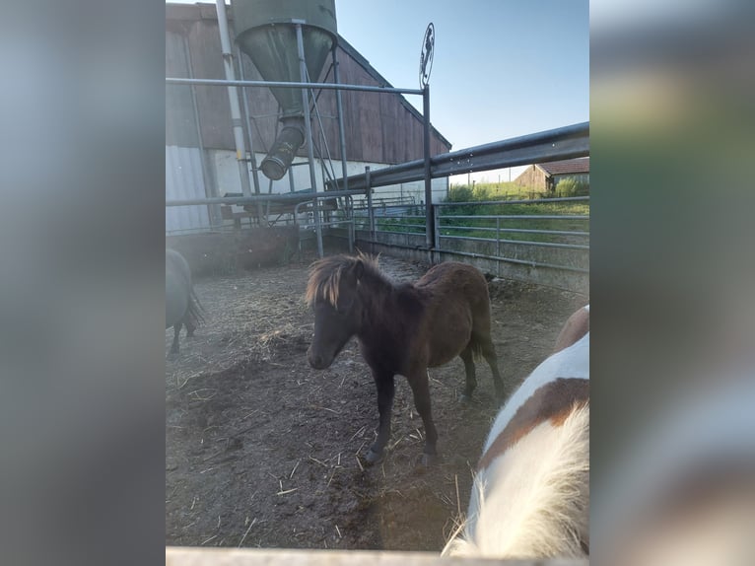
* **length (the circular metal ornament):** 0.50 metres.
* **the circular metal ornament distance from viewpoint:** 3.01 metres.
